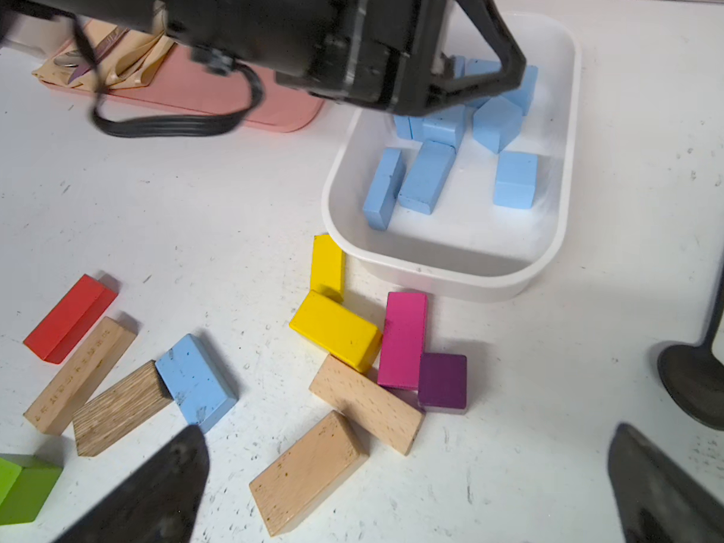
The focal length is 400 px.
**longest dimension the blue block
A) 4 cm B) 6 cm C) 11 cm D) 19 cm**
B

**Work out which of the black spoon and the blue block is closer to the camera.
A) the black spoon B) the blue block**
A

